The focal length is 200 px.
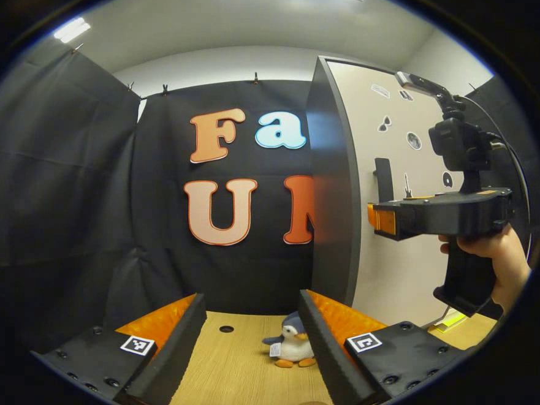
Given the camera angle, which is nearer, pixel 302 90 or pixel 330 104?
pixel 330 104

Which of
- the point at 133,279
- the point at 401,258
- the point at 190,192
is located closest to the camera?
the point at 401,258

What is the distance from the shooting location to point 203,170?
2.788 ft

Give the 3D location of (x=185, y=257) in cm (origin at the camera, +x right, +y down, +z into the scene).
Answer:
(-39.7, 29.3, 84.6)

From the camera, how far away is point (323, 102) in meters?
0.47

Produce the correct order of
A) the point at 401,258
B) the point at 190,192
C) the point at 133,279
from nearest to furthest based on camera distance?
the point at 401,258 < the point at 133,279 < the point at 190,192

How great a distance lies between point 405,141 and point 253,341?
84.1 centimetres

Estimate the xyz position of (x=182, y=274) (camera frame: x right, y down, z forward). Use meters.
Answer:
(-0.422, 0.400, 0.848)

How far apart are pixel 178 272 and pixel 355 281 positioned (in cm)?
83.1

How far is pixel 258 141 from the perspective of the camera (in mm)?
874

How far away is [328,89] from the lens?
0.40 meters

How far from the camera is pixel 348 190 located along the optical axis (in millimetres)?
366

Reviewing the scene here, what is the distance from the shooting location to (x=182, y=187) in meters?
0.85

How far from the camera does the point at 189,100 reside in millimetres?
871

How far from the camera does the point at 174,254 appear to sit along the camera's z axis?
2.765 feet

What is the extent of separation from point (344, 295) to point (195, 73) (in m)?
1.42

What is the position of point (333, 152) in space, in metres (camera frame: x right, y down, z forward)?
(0.153, -0.134, 0.444)

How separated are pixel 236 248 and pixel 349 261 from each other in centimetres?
59.4

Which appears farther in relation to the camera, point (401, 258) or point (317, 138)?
point (317, 138)

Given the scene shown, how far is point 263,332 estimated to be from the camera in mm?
638

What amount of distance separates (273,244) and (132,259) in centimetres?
60.6

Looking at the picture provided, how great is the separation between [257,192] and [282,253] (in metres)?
0.32
